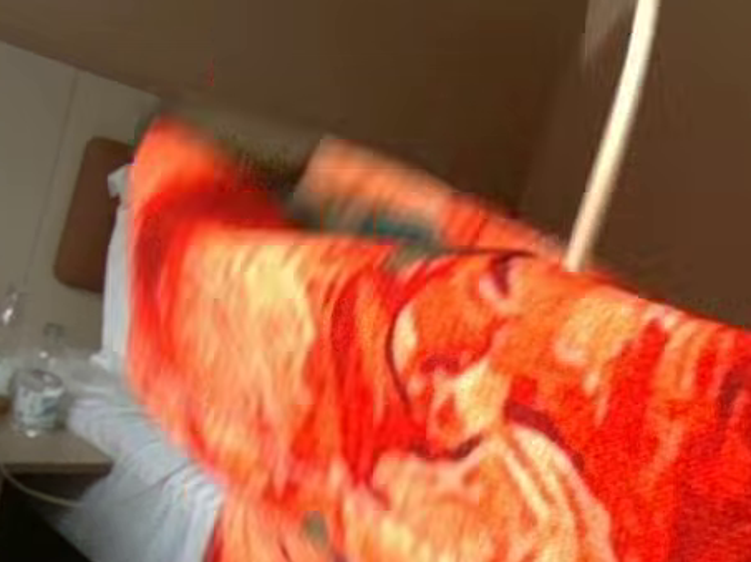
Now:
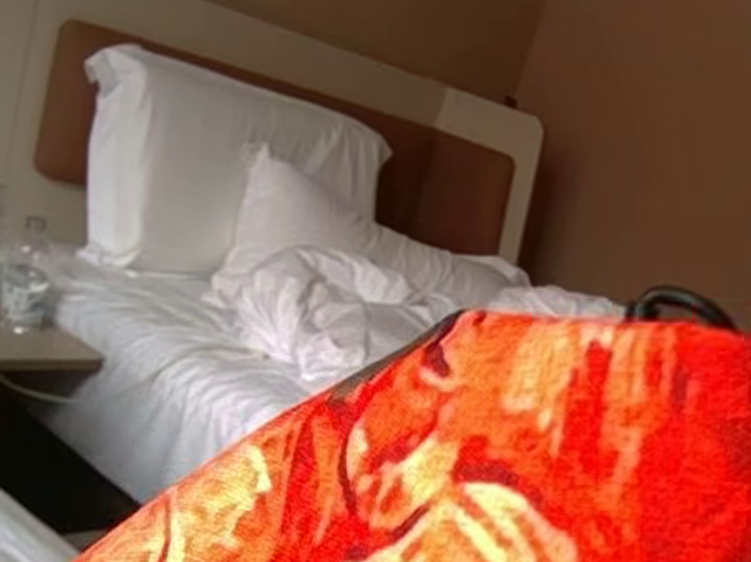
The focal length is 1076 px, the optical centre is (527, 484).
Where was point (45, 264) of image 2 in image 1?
[60, 369]
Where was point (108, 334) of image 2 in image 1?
[119, 438]
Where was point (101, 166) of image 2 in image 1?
[119, 275]
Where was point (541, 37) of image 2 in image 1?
[544, 155]
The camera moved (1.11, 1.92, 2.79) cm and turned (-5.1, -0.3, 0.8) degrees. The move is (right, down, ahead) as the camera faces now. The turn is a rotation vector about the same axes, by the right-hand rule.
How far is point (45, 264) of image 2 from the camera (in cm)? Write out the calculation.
Same point in image 1: (60, 369)
Lens distortion: small
Without the rotation = (60, 369) rotated by (5.1, 0.3, -0.8) degrees = (58, 278)
Disparity in y = 278 - 264 = 14 px
Pixels from centre = 278 - 484 = -206 px
Depth = (focal length × move down - pixels from centre × move ahead) / disparity = (1076 × 1.92 - (-206) × 2.79) / 14 = (2065.92 - (-574.74)) / 14 = 2640.66 / 14 = 188.6 cm
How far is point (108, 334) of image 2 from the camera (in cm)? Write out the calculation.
Same point in image 1: (119, 438)
Lens distortion: small
Without the rotation = (119, 438) rotated by (5.1, 0.3, -0.8) degrees = (121, 347)
Disparity in x = 121 - 108 = 13 px
Pixels from centre = 121 - 527 = -406 px
Depth = (focal length × move right - pixels from centre × move ahead) / disparity = (1076 × 1.11 - (-406) × 2.79) / 13 = (1194.36 - (-1132.74)) / 13 = 2327.1 / 13 = 179.0 cm
